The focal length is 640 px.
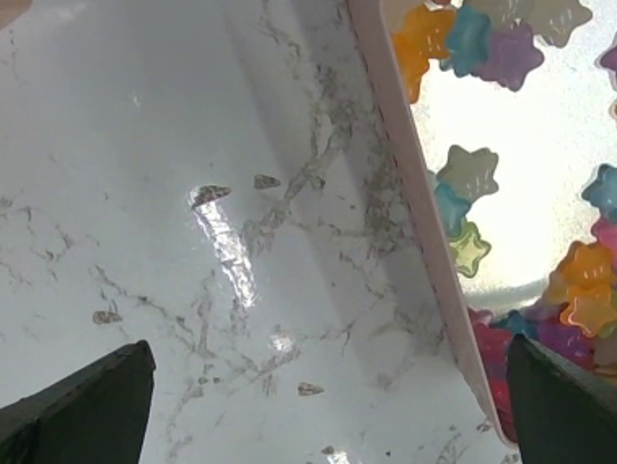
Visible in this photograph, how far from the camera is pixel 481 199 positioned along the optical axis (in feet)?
0.774

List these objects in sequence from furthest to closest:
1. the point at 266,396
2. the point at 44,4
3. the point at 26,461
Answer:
the point at 266,396 > the point at 44,4 > the point at 26,461

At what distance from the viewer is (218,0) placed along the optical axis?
20.8 cm

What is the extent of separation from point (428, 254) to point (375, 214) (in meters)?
0.025

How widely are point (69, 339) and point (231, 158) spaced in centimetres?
9.4

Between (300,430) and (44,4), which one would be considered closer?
(44,4)

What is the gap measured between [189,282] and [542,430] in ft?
0.499

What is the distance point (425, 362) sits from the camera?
26.3cm

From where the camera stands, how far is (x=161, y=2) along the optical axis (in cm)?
20.6

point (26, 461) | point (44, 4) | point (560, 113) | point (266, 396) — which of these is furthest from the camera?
point (266, 396)

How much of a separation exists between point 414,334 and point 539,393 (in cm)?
13.7

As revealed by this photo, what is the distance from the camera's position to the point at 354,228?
9.40 inches

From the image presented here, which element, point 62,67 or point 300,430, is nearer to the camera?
point 62,67

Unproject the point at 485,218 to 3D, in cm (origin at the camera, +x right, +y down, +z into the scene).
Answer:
(6.7, -0.5, 23.9)

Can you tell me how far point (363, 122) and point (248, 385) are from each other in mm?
114

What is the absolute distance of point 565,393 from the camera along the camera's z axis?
0.108m

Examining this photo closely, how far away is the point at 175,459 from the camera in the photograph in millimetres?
269

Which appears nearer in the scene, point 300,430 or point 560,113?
point 560,113

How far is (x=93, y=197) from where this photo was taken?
0.742 feet

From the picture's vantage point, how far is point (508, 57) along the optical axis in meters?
0.210

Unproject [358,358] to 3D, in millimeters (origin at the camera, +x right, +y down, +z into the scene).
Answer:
(21, 52, 259)

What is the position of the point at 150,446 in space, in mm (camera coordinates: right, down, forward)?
(-66, 90, 265)

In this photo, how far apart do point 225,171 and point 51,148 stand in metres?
0.058
